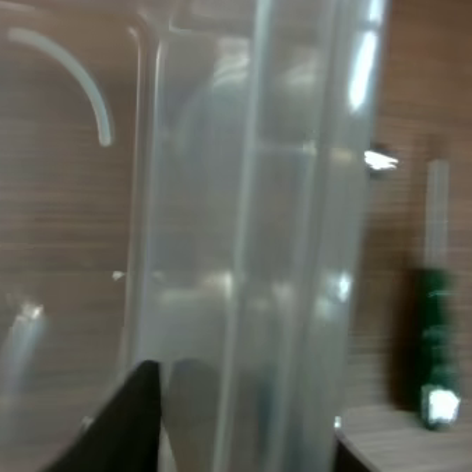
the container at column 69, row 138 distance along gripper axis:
9.3 centimetres
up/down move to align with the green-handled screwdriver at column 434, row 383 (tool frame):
down by 8.1 centimetres
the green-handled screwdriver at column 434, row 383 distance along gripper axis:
7.8 centimetres
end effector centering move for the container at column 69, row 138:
left by 5.4 centimetres, up by 2.6 centimetres
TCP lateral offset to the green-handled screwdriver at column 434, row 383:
right by 9.8 centimetres
